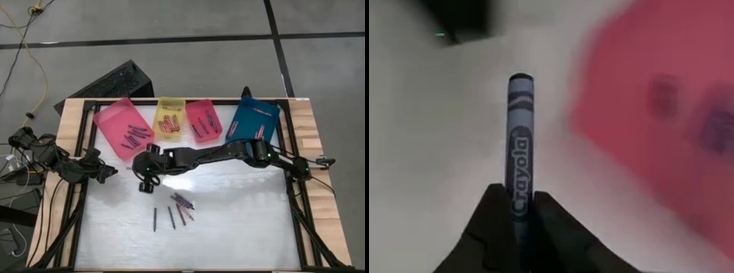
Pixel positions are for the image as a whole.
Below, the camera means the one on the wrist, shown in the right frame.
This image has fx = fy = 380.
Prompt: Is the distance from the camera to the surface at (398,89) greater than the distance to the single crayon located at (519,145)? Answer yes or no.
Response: Yes.

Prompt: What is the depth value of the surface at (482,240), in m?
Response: About 0.072 m.

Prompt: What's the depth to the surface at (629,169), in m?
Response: About 0.249 m.

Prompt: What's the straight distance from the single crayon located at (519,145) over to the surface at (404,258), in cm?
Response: About 12.9 cm.

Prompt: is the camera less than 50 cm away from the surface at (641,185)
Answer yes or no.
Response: Yes.

